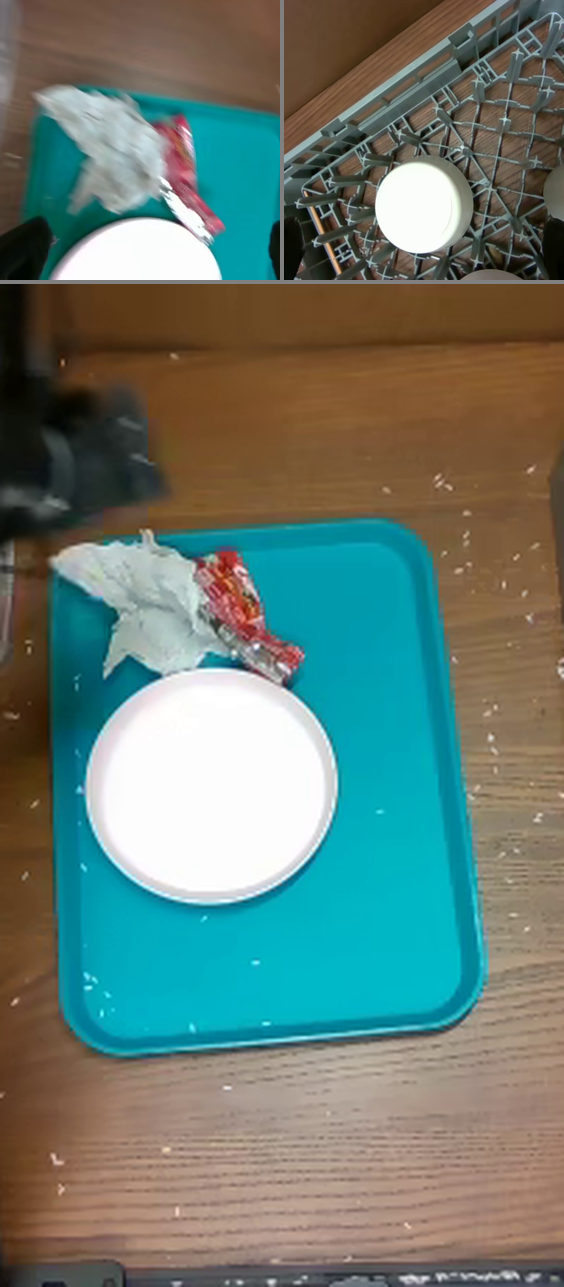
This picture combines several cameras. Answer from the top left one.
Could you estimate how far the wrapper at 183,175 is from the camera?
Around 27.9 cm.

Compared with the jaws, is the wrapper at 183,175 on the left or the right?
Right.

